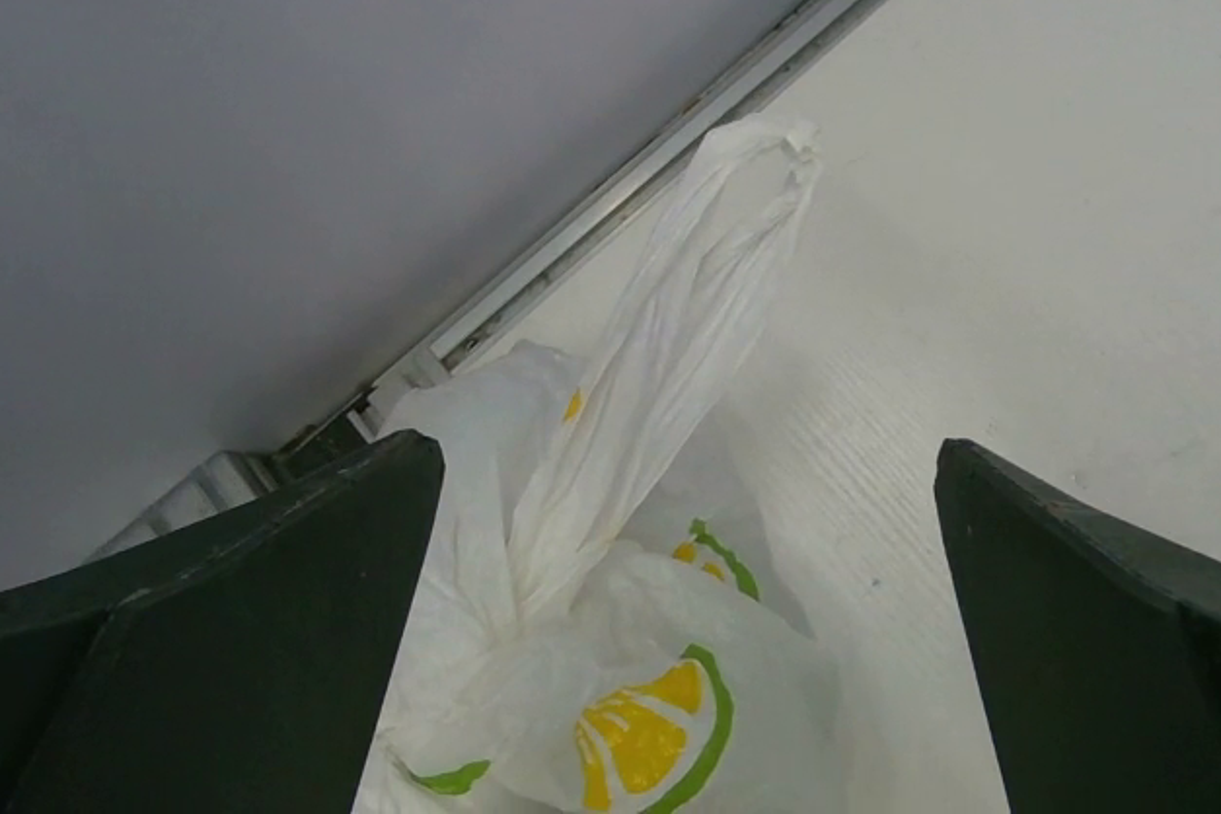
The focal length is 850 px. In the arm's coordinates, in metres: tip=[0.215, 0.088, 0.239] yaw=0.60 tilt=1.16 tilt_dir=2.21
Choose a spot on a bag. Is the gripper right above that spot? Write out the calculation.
Bag: at (641, 659)
Where the gripper would land: (753, 536)
Error right in the image ≈ -0.027 m
Error up in the image ≈ -0.042 m
Image right, in the arm's axes = (cos(yaw), sin(yaw)) = (cos(0.60), sin(0.60)) = (0.825, 0.565)
Image up, in the arm's axes = (-sin(yaw), cos(yaw)) = (-0.565, 0.825)
Move = error right · image right + error up · image up = -0.027 · (0.825, 0.565) + (-0.042) · (-0.565, 0.825) = (0.001, -0.050) m
Goal = tip + move = (0.215, 0.088) + (0.001, -0.050) = (0.216, 0.038) m
Distance to move = √(0.001² + (-0.050)²) = 0.050 m
Lined up (within 0.02 m)? 0.050 ≥ 0.02, so no
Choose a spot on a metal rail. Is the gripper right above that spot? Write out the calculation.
Metal rail: at (729, 84)
Where the gripper would land: (753, 536)
Error right in the image ≈ -0.011 m
Error up in the image ≈ 0.233 m
Image right, in the arm's axes = (cos(yaw), sin(yaw)) = (cos(0.60), sin(0.60)) = (0.825, 0.565)
Image up, in the arm's axes = (-sin(yaw), cos(yaw)) = (-0.565, 0.825)
Move = error right · image right + error up · image up = -0.011 · (0.825, 0.565) + 0.233 · (-0.565, 0.825) = (-0.141, 0.186) m
Goal = tip + move = (0.215, 0.088) + (-0.141, 0.186) = (0.074, 0.274) m
Distance to move = √((-0.141)² + 0.186²) = 0.233 m
Lined up (within 0.02 m)? 0.233 ≥ 0.02, so no
